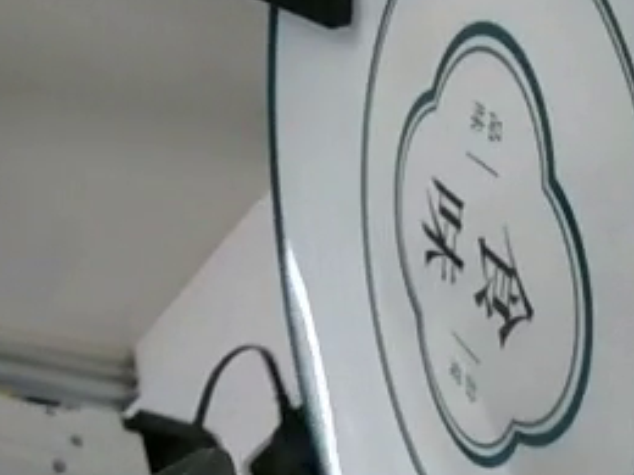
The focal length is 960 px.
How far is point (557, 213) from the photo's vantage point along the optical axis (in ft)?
0.43

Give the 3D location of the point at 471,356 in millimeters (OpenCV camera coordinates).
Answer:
(27, 20, 162)

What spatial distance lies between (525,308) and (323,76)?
0.308 feet

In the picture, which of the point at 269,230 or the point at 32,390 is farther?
the point at 32,390

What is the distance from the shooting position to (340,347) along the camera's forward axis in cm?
22.2

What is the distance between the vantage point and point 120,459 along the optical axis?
0.48 metres

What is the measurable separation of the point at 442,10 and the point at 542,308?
0.186ft

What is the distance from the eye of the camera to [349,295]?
0.22 m

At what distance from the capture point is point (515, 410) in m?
0.15

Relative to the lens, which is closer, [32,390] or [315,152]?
[315,152]

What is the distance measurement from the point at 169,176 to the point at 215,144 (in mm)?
46

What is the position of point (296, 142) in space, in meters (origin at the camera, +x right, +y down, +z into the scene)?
(-0.004, -0.022, 0.234)

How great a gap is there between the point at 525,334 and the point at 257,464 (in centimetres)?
54.2

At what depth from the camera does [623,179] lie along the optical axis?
11.1 cm

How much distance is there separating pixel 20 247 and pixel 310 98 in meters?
0.60

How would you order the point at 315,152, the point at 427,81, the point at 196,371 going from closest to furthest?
the point at 427,81 < the point at 315,152 < the point at 196,371

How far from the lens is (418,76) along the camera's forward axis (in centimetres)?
17.7

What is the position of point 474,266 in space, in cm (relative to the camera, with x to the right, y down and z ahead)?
(2.6, 0.5, 16.0)

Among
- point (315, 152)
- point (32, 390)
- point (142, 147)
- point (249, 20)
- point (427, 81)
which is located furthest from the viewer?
point (32, 390)

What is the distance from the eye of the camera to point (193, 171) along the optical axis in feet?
2.42

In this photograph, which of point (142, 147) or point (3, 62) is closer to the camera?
point (3, 62)

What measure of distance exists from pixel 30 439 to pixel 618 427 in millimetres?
381

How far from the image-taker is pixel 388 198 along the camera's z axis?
0.639ft
